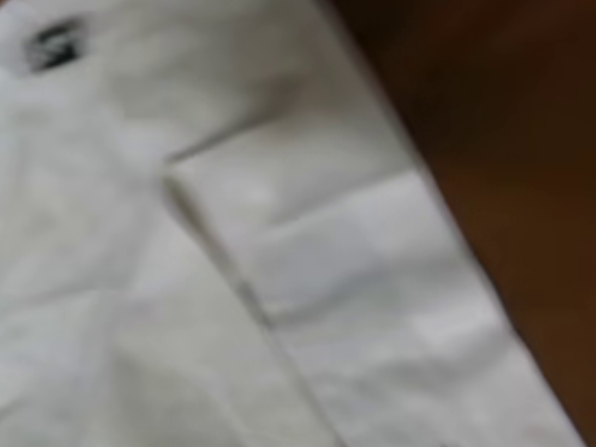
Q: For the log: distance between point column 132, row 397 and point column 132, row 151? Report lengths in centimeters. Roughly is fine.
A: about 8 cm
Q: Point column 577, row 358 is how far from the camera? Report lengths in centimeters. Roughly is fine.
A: about 22 cm
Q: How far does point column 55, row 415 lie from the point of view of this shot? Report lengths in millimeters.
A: about 235 mm
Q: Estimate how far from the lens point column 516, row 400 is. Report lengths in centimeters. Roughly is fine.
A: about 22 cm
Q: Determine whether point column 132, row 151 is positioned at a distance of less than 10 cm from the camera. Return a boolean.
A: false
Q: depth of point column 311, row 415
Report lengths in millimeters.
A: about 228 mm
